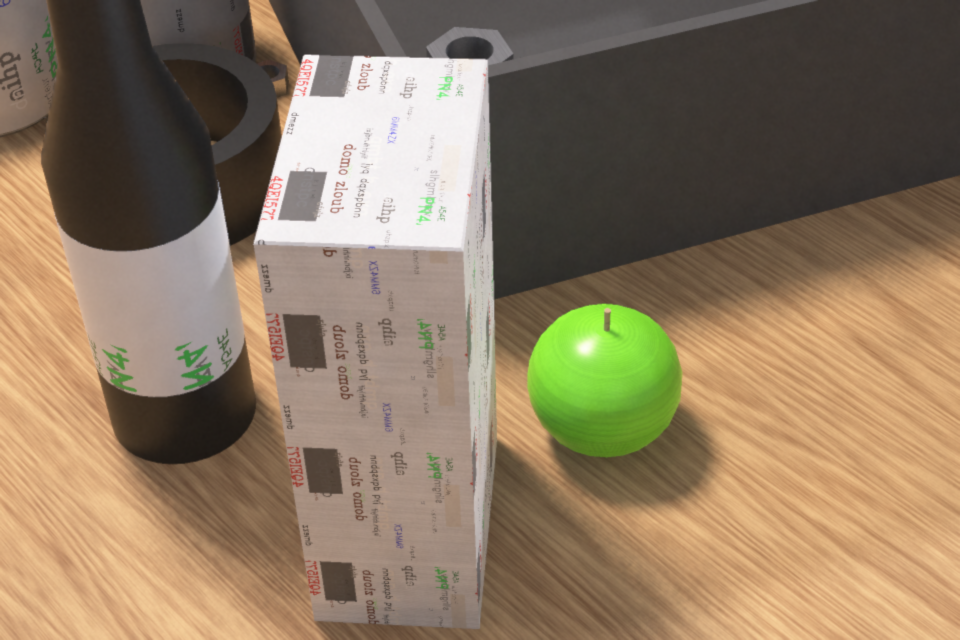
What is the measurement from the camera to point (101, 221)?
0.569 m

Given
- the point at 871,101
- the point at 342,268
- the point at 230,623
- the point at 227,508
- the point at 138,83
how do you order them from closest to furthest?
the point at 342,268
the point at 138,83
the point at 230,623
the point at 227,508
the point at 871,101

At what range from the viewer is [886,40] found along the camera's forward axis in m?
0.701

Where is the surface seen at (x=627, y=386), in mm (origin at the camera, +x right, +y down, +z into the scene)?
(56, 25, 618)

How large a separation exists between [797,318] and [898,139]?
0.339ft

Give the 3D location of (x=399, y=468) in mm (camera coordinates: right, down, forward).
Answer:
(-26, 49, 537)

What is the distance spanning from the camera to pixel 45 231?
2.505 ft

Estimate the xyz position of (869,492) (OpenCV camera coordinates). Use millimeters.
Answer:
(152, 67, 639)

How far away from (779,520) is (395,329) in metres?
0.211

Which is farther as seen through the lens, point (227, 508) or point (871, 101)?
point (871, 101)

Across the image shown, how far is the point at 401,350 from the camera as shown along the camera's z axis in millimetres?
498

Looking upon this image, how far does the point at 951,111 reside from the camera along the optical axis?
0.745 metres

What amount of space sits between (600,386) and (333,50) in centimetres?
23.2

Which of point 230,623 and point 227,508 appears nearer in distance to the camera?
point 230,623

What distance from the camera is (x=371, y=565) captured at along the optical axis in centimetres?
57.5

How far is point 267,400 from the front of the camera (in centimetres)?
68.3

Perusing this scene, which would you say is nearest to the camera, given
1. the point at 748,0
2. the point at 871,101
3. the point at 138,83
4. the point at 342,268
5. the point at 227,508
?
the point at 342,268

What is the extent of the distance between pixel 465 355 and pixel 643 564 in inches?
6.26

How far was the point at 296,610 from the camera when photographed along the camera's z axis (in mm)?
606

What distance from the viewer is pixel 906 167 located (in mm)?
760

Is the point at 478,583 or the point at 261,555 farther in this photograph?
the point at 261,555

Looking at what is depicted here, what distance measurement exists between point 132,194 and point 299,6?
0.274 metres

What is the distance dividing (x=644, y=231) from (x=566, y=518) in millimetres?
154
